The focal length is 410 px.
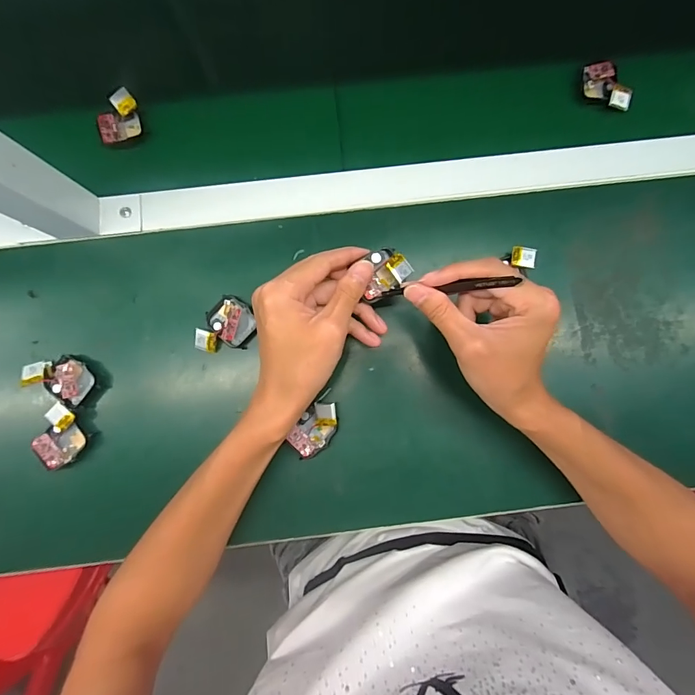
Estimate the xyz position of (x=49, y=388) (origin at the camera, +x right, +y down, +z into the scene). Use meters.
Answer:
(-0.269, 0.035, 0.388)

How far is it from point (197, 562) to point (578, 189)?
18.59 inches

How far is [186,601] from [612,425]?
0.398 m

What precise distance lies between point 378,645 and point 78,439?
307 mm

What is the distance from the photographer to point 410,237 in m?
0.402

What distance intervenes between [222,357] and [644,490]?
36.9 centimetres

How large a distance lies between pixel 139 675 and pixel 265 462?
0.562 ft

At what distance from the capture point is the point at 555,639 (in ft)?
1.049

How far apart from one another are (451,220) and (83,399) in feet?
1.255

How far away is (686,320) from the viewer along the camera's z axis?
0.376 meters

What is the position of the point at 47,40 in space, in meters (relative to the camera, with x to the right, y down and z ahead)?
(-0.406, -0.419, 0.551)

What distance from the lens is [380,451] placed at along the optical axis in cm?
38.8

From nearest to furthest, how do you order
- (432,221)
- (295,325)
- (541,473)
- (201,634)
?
(295,325)
(541,473)
(432,221)
(201,634)

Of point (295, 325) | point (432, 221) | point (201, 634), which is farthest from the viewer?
point (201, 634)

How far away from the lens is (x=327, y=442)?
14.76 inches

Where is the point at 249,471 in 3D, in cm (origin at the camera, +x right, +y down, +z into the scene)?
(-7.3, 9.2, 32.0)

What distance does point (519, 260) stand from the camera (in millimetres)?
370

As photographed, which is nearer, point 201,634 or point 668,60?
point 668,60

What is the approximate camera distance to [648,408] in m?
0.376

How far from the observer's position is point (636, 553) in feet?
1.123

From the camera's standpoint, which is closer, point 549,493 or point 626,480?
point 626,480

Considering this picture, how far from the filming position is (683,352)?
37.5 cm

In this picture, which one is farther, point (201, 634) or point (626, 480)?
point (201, 634)
